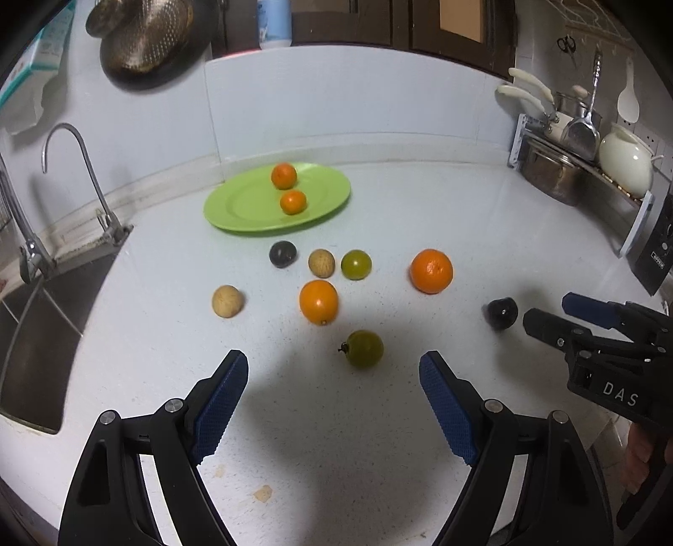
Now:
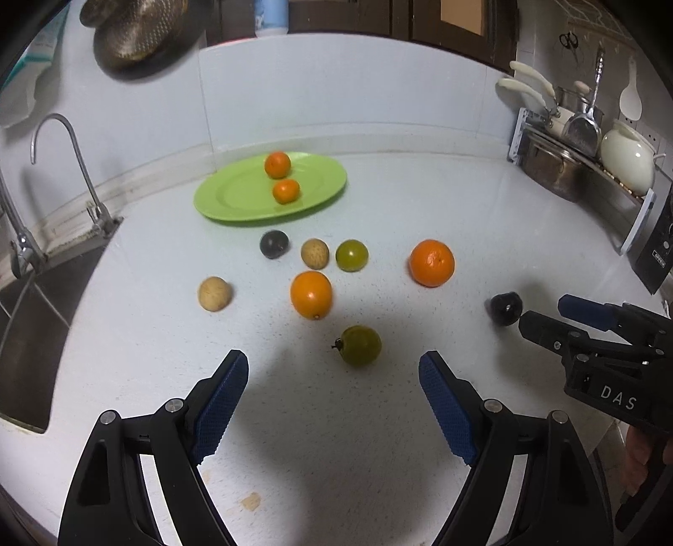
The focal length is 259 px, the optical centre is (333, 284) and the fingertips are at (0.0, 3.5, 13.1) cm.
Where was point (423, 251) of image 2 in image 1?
[423, 260]
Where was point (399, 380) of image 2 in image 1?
[400, 381]
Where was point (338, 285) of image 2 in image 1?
[344, 293]
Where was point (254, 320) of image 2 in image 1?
[265, 326]
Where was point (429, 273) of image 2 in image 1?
[428, 280]
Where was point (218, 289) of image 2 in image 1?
[231, 296]
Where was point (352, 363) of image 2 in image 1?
[357, 366]
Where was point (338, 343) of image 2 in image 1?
[344, 346]
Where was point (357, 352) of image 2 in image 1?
[361, 355]
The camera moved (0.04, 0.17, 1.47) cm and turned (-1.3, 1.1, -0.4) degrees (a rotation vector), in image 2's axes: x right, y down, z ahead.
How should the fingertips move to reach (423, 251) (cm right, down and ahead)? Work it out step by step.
Same point in image 1: (423, 260)
Lens distortion: small
With the camera's turn undone = (423, 260) rotated by (1.3, -1.1, 0.4) degrees = (418, 255)
Parallax in x = 418 − 423 = -5 px, too small to triangulate
Depth by eye ≈ 20.2 cm
Right of the camera ≈ 7.4 cm
Down from the camera ≈ -2.7 cm
From the fingertips = (right, down, depth) − fingertips = (7.4, -2.7, 20.2) − (0.0, 3.5, 13.1) = (7.4, -6.2, 7.1) cm
If I closed now, would that point be between the fingertips? no
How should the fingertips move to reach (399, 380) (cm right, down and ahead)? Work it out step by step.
Same point in image 1: (400, 381)
Lens distortion: small
With the camera's turn undone = (400, 381) rotated by (1.3, -1.1, 0.4) degrees = (394, 374)
Parallax in y = 374 − 380 = -6 px, too small to triangulate
Depth by eye ≈ 16.2 cm
Right of the camera ≈ 4.5 cm
Down from the camera ≈ 6.5 cm
From the fingertips = (right, down, depth) − fingertips = (4.5, 6.5, 16.2) − (0.0, 3.5, 13.1) = (4.5, 3.0, 3.1) cm
If I closed now, would that point be between the fingertips? no
